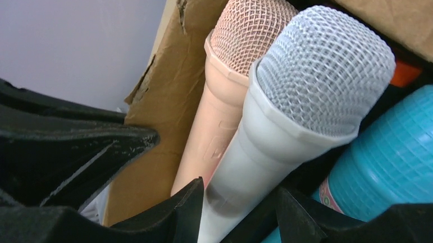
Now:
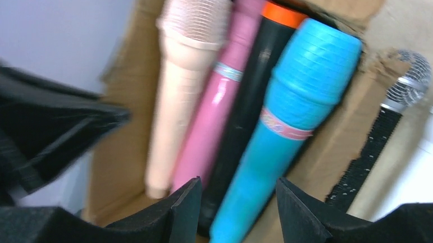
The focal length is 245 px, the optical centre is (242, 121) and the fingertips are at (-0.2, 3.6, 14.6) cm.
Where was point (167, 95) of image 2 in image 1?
[203, 125]
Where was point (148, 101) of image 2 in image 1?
[180, 121]
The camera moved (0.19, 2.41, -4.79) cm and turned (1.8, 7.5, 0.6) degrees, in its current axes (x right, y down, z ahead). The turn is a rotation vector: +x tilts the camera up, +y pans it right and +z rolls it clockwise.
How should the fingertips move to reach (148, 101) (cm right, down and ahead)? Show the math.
Match in image 1: (180, 121)
Lens distortion: small
Corrected for the turn = (180, 121) rotated by (-1.8, -7.5, -0.6) degrees = (144, 130)
Parallax in y = 130 - 101 = 29 px
Pixels from centre = 130 - 121 = 9 px
Depth = (focal length × move down - pixels from centre × move ahead) / parallax = (245 × 2.41 - 9 × (-4.79)) / 29 = (590.45 - (-43.11)) / 29 = 633.56 / 29 = 21.8 cm
Right of the camera = (x - centre x) × depth / focal length = (148 - 242) × 21.8 / 245 = -8.4 cm
Down from the camera = (y - centre y) × depth / focal length = (101 - 121) × 21.8 / 245 = -1.8 cm
Offset = (right, down, depth) - fingertips = (-8.4, -1.8, 21.8) - (-0.2, 3.6, 14.6) = (-8.2, -5.4, 7.2) cm
Between the fingers? no
